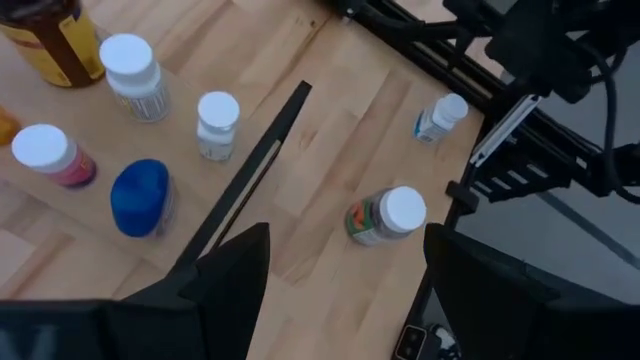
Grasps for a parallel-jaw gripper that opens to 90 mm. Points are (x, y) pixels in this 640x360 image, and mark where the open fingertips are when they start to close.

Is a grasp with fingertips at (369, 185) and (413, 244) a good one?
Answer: Yes

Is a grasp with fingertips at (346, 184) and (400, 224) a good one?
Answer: No

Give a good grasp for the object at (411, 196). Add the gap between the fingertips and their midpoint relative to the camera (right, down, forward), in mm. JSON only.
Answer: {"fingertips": [[377, 182], [403, 247]], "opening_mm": 82, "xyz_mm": [81, 38, 386]}

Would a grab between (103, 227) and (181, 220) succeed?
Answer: No

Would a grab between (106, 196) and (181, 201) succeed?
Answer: Yes

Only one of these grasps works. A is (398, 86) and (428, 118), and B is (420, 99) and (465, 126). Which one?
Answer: B

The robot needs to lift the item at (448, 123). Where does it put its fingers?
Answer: [[429, 97], [456, 133]]

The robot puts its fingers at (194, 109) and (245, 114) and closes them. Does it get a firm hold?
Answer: Yes

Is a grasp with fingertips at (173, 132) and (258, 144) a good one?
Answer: No

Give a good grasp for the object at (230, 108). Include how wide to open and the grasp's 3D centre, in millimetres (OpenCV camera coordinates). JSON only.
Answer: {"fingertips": [[201, 158], [235, 94]], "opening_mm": 82, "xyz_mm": [-109, -61, 340]}

